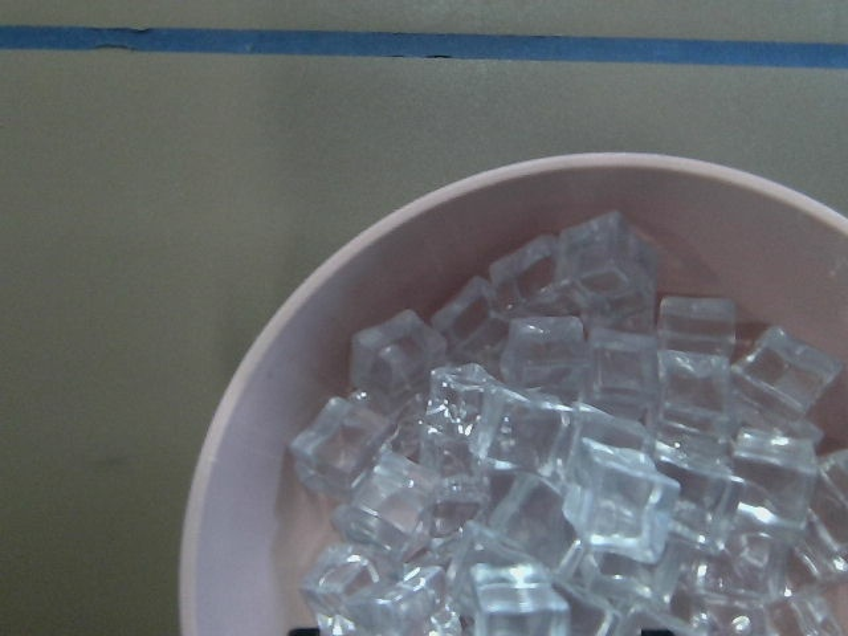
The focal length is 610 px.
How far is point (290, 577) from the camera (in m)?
0.19
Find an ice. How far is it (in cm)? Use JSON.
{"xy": [334, 451], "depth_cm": 18.9}
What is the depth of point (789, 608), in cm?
18.3
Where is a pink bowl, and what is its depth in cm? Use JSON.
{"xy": [740, 237], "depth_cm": 16.6}
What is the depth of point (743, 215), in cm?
15.5
